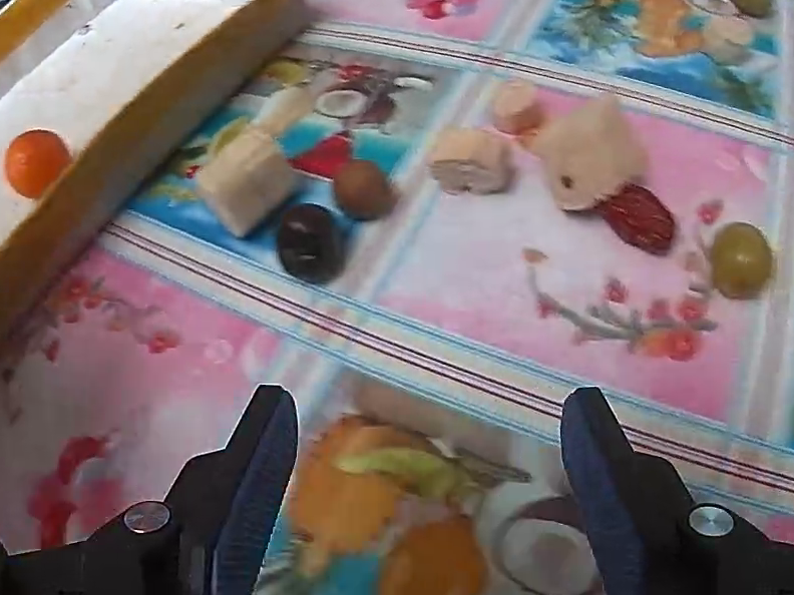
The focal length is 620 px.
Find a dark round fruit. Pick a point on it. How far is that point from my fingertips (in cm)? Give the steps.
Where the fingertips would meet: pixel (426, 409), depth: about 12.9 cm
Dark round fruit: pixel (306, 233), depth: about 20.7 cm
Ahead = object depth - fingertip depth = 20.7 - 12.9 = 7.8 cm
Right of the fingertips: about -4.0 cm
Down from the fingertips: about -3.9 cm
Distance = sqrt(ahead^2 + right^2 + down^2) = sqrt(7.8^2 + (-4.0)^2 + (-3.9)^2) = 9.6 cm
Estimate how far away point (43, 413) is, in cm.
19.5
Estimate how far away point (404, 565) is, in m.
0.16
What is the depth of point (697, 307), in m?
0.19
